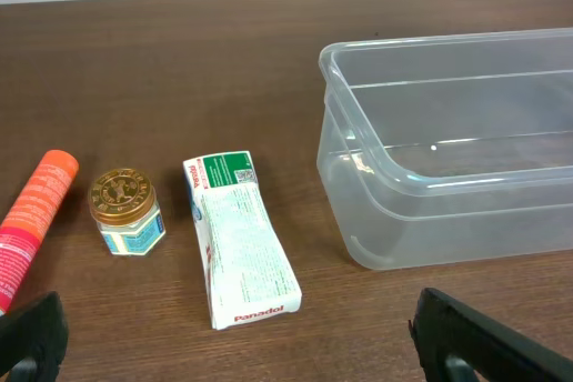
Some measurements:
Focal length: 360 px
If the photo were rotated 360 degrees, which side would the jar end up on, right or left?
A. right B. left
B
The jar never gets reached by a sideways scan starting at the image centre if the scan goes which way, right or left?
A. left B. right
B
